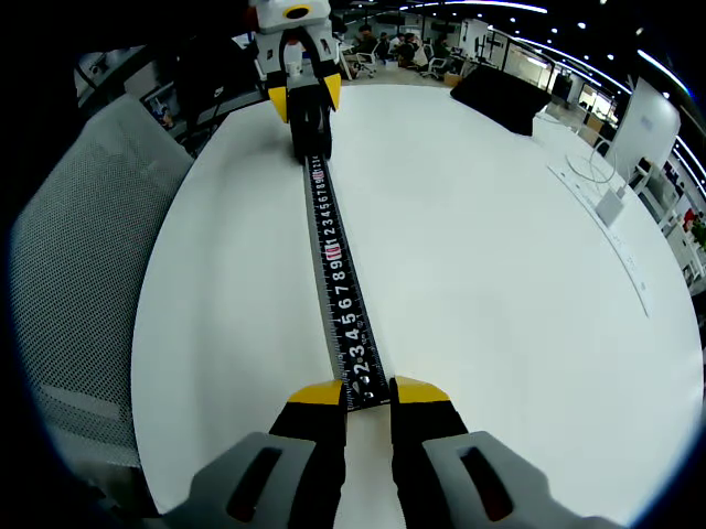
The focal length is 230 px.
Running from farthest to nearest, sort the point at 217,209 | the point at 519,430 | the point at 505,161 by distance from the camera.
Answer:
1. the point at 505,161
2. the point at 217,209
3. the point at 519,430

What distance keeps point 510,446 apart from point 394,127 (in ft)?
1.28

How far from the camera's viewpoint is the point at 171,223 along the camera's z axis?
0.670 feet

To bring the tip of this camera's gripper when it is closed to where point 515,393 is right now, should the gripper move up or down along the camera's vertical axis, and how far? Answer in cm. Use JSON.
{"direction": "down", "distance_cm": 1.9}

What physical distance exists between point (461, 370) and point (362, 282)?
8.8 cm

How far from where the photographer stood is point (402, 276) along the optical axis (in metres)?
0.16

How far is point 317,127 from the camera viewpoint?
20.9 centimetres

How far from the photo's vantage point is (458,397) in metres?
0.12

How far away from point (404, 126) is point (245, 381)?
372mm

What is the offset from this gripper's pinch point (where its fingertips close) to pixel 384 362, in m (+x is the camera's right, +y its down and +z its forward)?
(0.009, -0.008, 0.006)

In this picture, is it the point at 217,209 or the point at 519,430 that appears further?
the point at 217,209

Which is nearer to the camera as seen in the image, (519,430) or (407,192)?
(519,430)

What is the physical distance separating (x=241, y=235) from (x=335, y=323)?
0.12 metres

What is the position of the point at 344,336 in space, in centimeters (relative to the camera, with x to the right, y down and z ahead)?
(-1.0, 3.9, 13.4)

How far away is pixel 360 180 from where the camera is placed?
0.733 feet

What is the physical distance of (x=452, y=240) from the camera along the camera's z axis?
0.18 meters

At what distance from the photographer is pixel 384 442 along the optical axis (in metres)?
0.10

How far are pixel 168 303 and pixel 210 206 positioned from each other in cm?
11.8

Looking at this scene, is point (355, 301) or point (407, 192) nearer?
point (355, 301)

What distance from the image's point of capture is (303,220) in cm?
19.3

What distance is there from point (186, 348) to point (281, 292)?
0.09 m

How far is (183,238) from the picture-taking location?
189 mm

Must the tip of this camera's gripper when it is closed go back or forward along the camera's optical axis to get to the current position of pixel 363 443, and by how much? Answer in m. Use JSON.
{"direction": "back", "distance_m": 0.021}

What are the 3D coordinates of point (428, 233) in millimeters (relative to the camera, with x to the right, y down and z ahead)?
(54, -31, 185)

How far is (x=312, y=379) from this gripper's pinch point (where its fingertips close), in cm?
3.3

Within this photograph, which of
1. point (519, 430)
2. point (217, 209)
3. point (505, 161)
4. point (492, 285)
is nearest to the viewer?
point (519, 430)

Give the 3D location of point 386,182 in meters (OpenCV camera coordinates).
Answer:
(0.024, -0.088, 0.222)
